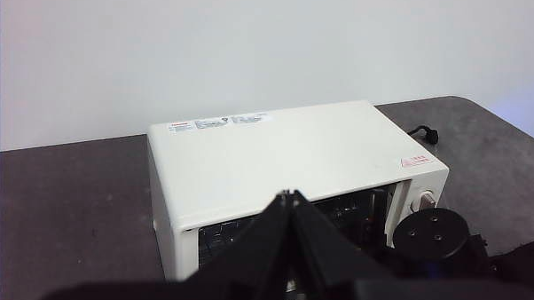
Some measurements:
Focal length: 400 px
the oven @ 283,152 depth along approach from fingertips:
37.6 cm
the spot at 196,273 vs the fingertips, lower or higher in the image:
lower
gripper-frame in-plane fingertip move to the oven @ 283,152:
left: 0.9 cm and down: 15.1 cm
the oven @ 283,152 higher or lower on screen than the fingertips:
higher
